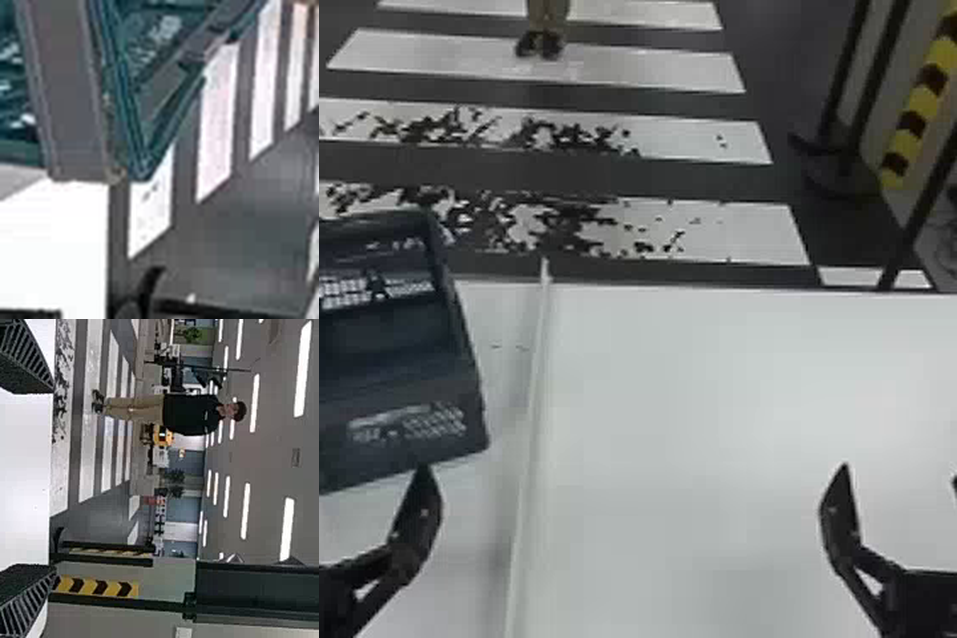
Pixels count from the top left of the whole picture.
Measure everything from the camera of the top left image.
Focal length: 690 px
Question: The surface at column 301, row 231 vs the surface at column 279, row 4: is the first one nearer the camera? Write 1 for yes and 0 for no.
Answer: 0

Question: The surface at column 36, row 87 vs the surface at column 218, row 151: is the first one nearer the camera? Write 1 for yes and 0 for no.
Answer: 1

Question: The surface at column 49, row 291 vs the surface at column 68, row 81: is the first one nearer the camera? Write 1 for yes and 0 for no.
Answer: 0

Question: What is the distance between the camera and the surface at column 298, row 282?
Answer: Depth: 6.49m.

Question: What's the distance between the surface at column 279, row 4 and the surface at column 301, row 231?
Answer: ~2.59m

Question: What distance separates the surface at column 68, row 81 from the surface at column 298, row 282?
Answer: Around 6.43m.

